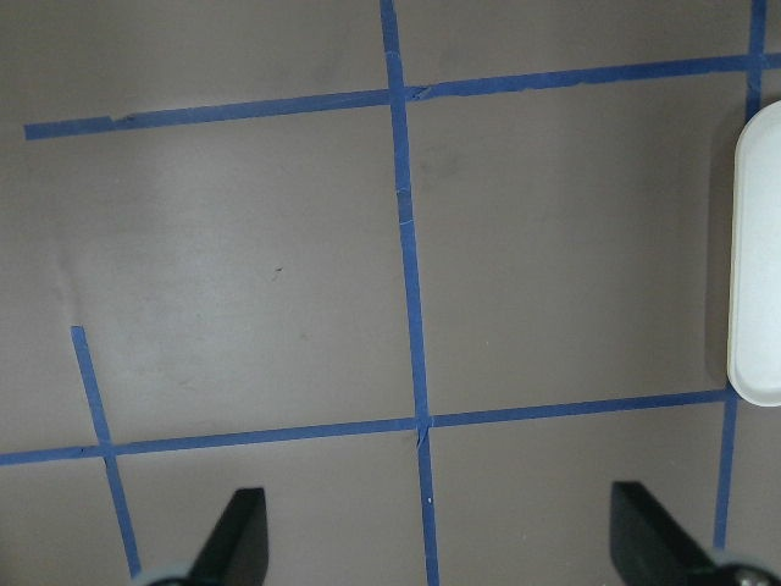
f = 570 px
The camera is 39.4 cm above the tabletop.
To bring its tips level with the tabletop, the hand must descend 25.5 cm.
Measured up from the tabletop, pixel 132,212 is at 0.0 cm.
